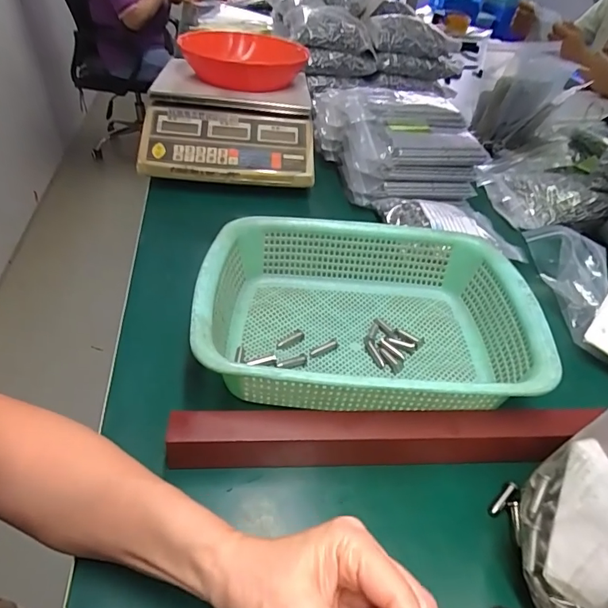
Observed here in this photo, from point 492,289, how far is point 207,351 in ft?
0.972

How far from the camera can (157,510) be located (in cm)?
24.9

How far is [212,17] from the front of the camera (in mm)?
1541

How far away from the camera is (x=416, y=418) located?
13.66 inches

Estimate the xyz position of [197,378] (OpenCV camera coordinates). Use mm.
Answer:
(-95, 67, 393)

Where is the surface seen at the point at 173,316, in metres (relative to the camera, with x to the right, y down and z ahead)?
(-0.132, 0.013, 0.446)

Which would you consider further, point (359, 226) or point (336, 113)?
point (336, 113)

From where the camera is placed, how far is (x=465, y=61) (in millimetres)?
1340

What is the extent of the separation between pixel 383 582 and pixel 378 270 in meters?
0.349

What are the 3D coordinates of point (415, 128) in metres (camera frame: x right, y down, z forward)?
(0.169, -0.265, 0.662)

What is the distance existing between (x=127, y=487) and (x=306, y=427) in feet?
0.422

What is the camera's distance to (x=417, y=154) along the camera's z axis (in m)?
0.635

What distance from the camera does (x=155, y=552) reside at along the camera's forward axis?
0.792 feet

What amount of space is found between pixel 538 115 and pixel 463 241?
483 mm

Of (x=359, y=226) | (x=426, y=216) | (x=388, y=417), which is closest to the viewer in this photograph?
(x=388, y=417)

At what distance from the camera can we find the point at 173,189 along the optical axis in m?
0.644

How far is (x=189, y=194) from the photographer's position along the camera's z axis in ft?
2.134

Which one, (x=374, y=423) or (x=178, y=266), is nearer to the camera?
(x=374, y=423)

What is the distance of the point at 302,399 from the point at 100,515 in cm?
15.9

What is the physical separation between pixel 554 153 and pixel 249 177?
1.701 ft

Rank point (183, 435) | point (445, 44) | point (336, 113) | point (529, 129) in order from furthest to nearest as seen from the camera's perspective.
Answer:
point (445, 44), point (529, 129), point (336, 113), point (183, 435)

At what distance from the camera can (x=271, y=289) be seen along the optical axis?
1.607 feet
